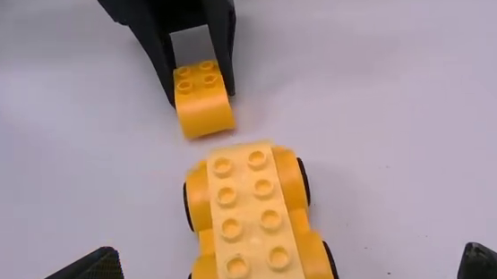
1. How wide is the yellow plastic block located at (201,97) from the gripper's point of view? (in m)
The width across the yellow plastic block located at (201,97) works out to 0.031 m.
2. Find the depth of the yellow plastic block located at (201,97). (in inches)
Looking through the camera, the yellow plastic block located at (201,97) is about 8.4 in away.
